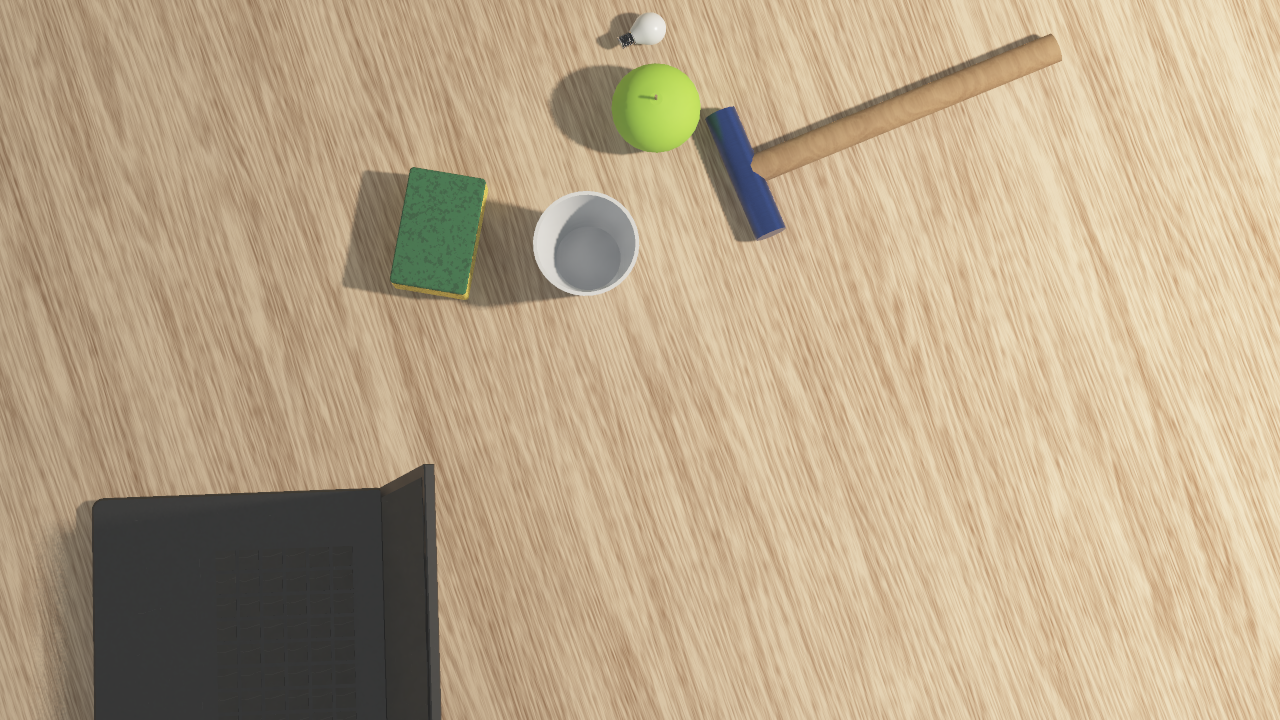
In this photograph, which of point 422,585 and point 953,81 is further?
point 953,81

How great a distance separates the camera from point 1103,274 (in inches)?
81.28

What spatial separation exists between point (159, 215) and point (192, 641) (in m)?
0.35

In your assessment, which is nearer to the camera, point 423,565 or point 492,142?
point 423,565

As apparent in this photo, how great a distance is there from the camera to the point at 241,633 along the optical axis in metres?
2.02

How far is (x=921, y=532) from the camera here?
2.04 meters

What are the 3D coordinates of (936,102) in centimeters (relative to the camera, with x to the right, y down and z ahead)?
(24.5, -21.2, 205.9)

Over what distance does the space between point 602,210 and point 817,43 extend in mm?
239

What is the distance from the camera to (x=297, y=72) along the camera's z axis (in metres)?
2.09

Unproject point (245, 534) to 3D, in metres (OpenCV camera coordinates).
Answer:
(-0.321, 0.142, 2.029)

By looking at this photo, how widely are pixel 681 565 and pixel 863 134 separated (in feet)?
1.26

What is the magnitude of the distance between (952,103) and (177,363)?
67.5cm

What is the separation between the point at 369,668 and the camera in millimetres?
2015

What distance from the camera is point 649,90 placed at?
201.7 centimetres

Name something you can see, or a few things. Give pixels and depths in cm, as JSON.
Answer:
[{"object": "bulb", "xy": [644, 31], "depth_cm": 206.5}, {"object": "cup", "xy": [586, 243], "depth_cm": 206.5}]

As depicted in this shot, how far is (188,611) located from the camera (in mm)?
2022

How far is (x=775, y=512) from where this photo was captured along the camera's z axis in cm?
204.1
